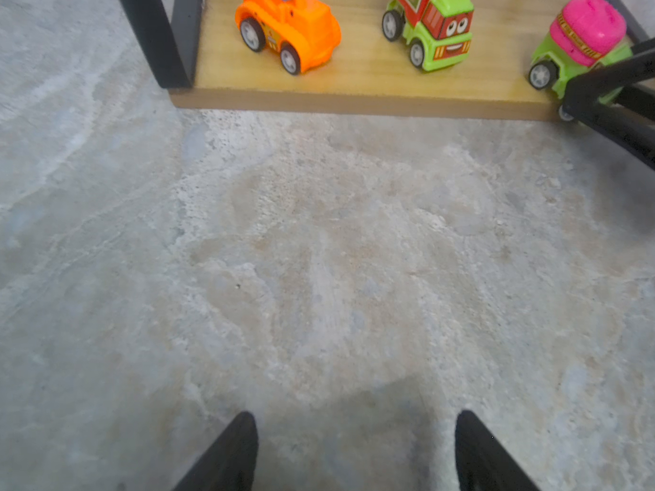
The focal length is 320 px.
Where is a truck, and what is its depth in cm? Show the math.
Pixel: (428, 13)
Endpoints: (385, 11), (473, 11)
Size in the image = 473 - 385 = 88 px
Physical size ≈ 4.5 cm
Distance = focal length * physical size / size in the image = 320 * 4.5 / 88 = 16.4 cm
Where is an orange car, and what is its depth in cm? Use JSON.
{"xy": [282, 19], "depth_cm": 13.8}
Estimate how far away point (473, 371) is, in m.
0.12
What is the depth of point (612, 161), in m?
0.18
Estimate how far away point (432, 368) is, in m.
0.12
